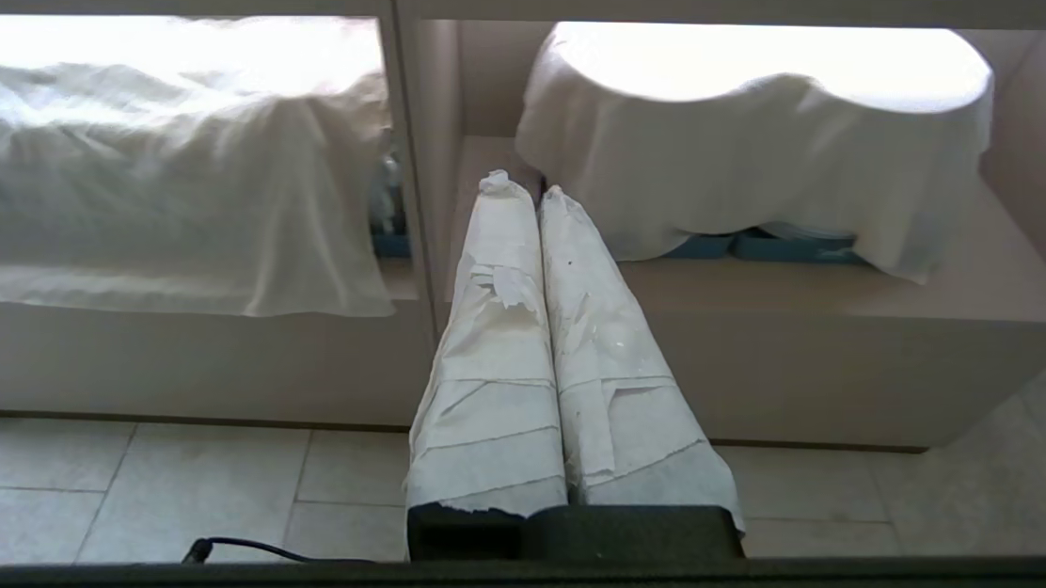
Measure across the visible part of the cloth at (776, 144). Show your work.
Physical size ≈ 54.3 cm
Endpoints: (519, 126), (979, 159)
Size in the image = sqrt((979 - 519)^2 + (159 - 126)^2) = 461 px
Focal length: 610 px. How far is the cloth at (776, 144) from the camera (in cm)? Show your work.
Depth = focal length * physical size / size in the image = 610 * 54.3 / 461 = 71.9 cm
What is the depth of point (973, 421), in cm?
96.9
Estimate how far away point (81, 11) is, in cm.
50.2
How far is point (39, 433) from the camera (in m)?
1.098
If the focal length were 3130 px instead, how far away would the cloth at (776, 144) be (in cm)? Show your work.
Depth = focal length * physical size / size in the image = 3130 * 54.3 / 461 = 368.7 cm
